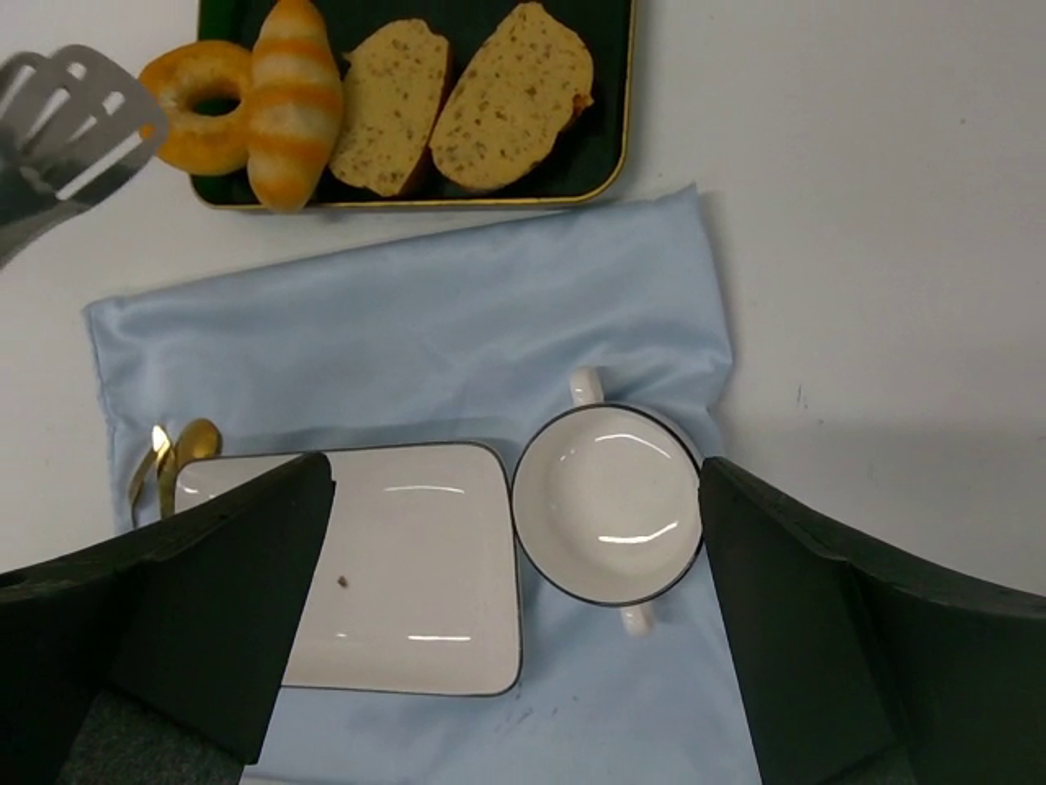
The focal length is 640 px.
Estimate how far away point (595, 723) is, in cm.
38.6
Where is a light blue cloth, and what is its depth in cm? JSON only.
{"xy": [411, 313], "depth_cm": 41.9}
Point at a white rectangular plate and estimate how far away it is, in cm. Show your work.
Position in the image: (411, 558)
Opposite edges: (402, 447), (402, 690)
Size in pixels = 690 - 447 = 243 px
Actual size ~ 15.2 cm
Distance = focal length * actual size / size in pixels = 640 * 15.2 / 243 = 40.0 cm
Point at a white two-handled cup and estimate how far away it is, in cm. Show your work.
Position in the image: (608, 499)
Opposite edges: (583, 601), (634, 410)
Size in pixels = sqrt((634 - 583)**2 + (601 - 410)**2) = 198 px
Actual size ~ 10.6 cm
Distance = focal length * actual size / size in pixels = 640 * 10.6 / 198 = 34.3 cm
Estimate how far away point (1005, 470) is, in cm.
33.1
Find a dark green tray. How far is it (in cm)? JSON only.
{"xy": [605, 84], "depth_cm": 38.2}
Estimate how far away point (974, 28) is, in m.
0.34
